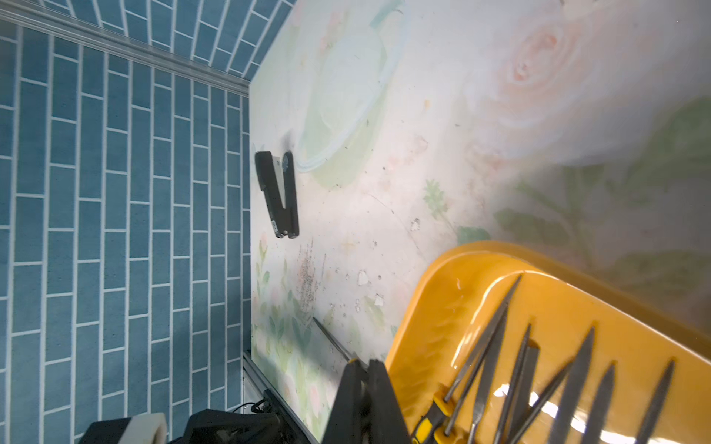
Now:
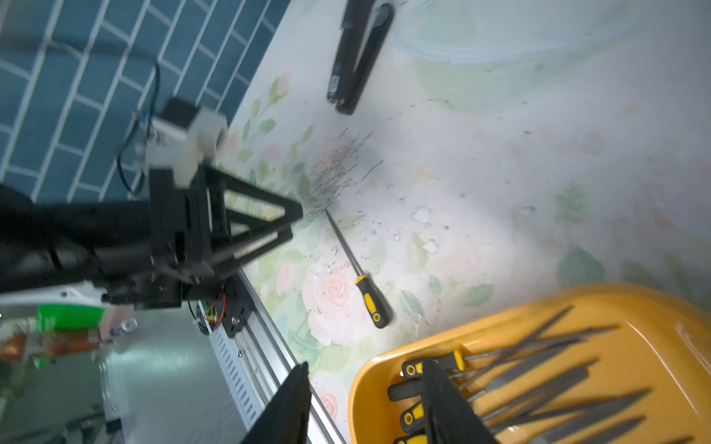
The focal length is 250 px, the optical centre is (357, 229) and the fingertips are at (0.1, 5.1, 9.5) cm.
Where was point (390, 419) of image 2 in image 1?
out of view
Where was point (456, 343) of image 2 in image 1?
[433, 383]
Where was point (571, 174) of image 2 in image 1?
[422, 176]
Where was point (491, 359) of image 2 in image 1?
[461, 385]
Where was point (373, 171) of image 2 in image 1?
[324, 265]
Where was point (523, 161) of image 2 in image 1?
[392, 189]
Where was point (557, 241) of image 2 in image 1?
[446, 233]
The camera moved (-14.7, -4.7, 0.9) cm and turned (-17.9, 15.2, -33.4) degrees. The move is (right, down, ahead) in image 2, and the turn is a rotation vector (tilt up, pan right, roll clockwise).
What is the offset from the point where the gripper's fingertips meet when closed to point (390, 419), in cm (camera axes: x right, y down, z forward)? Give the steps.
Same point in image 1: out of view, so can't triangulate
Depth ≈ 24.5 cm
Right of the camera ≈ 3.2 cm
Down from the camera ≈ 17.4 cm
From the fingertips = (right, down, depth) - fingertips = (3.2, 17.4, 24.5) - (0.1, 5.1, 9.5) = (3.1, 12.3, 15.0) cm
Would the fingertips close on that exact spot? no
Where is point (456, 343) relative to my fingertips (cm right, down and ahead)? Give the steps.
Same point in image 1: (433, 383)
Lens distortion: small
With the camera's turn undone = (433, 383) rotated by (17.9, -15.2, 33.4) degrees = (299, 289)
Shift in x = 299 - 456 = -157 px
Pixels from centre = 299 - 357 = -58 px
Depth = (focal length · move right - pixels from centre · move ahead) / shift = (250 · (-14.7) - (-58) · 0.9) / (-157) = (-3675 - (-52.2)) / (-157) = -3622.8 / (-157) = 23.1 cm
Right of the camera ≈ 9.2 cm
Down from the camera ≈ 9.8 cm
From the fingertips = (right, down, depth) - fingertips = (9.2, 9.8, 23.1) - (0.1, 5.1, 9.5) = (9.1, 4.7, 13.6) cm
Would the fingertips close on that exact spot? no
